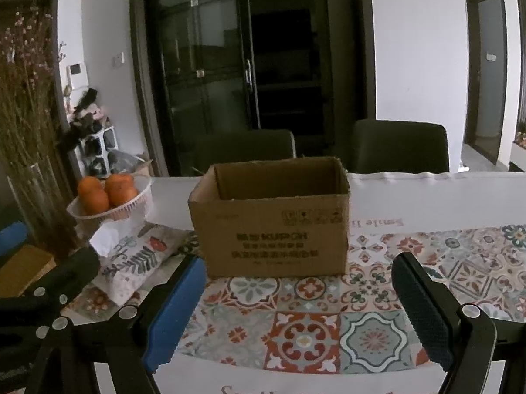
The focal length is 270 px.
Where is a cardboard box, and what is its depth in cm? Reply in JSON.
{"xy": [263, 218], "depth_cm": 36.6}
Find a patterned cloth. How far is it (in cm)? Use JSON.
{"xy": [348, 322], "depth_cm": 32.8}
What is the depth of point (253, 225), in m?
0.371
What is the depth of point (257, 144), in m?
0.855
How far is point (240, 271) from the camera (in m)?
0.411
